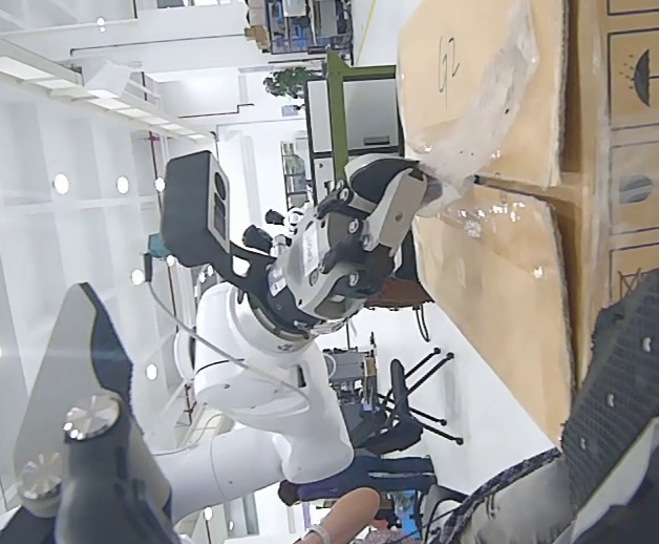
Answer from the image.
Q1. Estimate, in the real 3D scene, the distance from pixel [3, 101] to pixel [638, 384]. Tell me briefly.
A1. In the real scene, pixel [3, 101] and pixel [638, 384] are separated by 268.0 in, point to point.

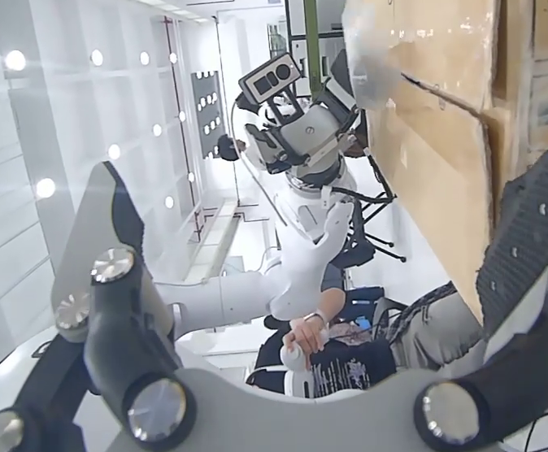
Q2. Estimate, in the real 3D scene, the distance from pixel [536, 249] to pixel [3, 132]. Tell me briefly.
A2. In the real scene, pixel [536, 249] and pixel [3, 132] are separated by 235.2 in, point to point.

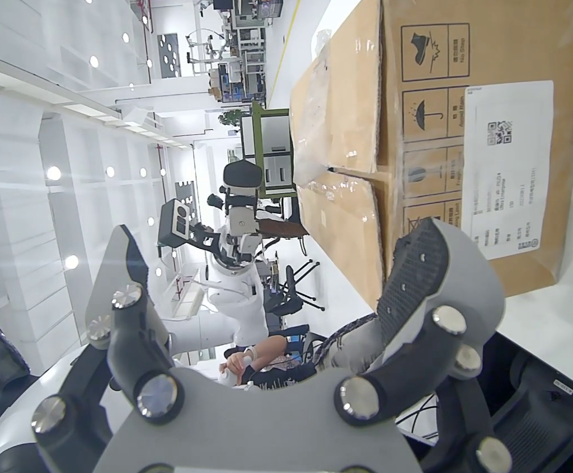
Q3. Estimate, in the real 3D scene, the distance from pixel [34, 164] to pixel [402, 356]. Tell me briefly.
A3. In the real scene, pixel [34, 164] and pixel [402, 356] are separated by 243.4 in, point to point.

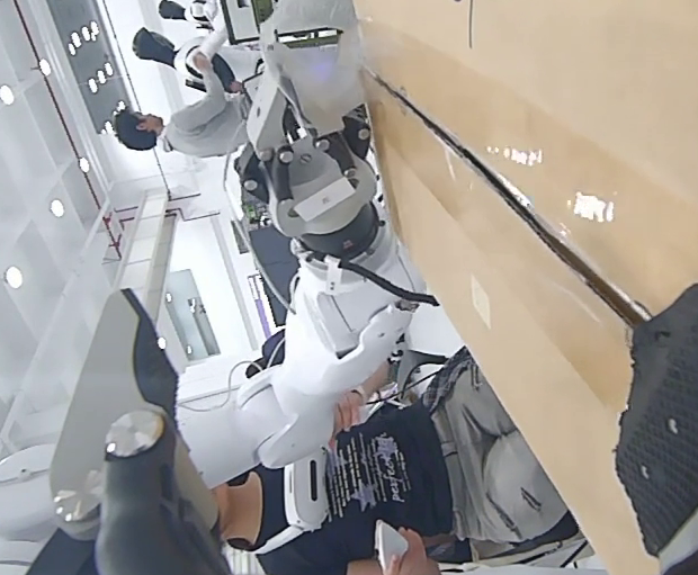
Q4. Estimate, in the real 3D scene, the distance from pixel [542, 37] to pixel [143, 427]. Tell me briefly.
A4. In the real scene, pixel [542, 37] and pixel [143, 427] are separated by 4.9 in, point to point.

